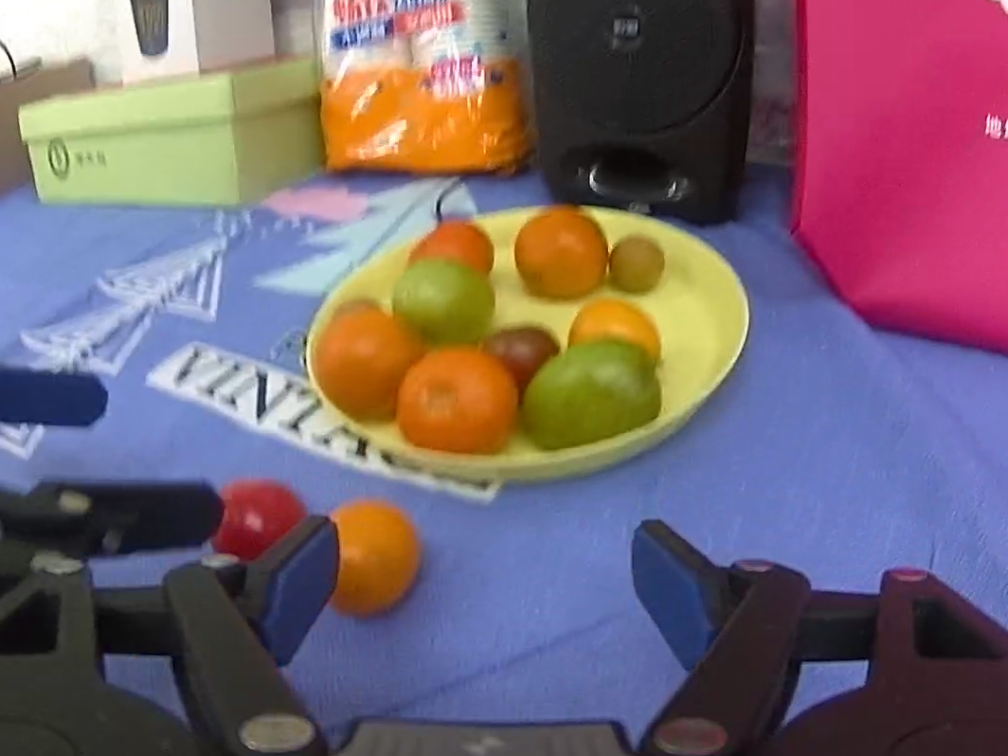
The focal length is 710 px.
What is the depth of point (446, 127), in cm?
44.7
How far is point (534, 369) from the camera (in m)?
0.251
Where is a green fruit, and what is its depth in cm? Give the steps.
Position in the image: (593, 394)
Edges: (522, 413), (655, 372)
Size in the image = √((655 − 522)² + (413 − 372)²) = 139 px
Actual size ≈ 4.6 cm
Distance from the camera = focal length × actual size ÷ size in the image = 710 × 4.6 ÷ 139 = 23.5 cm
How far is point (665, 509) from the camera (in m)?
0.217
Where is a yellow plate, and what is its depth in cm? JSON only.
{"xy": [698, 309], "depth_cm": 30.0}
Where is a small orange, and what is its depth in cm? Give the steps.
Position in the image: (603, 317)
Edges: (574, 318), (658, 334)
Size in the image = √((658 − 574)² + (334 − 318)²) = 86 px
Actual size ≈ 3.2 cm
Distance from the camera = focal length × actual size ÷ size in the image = 710 × 3.2 ÷ 86 = 26.4 cm
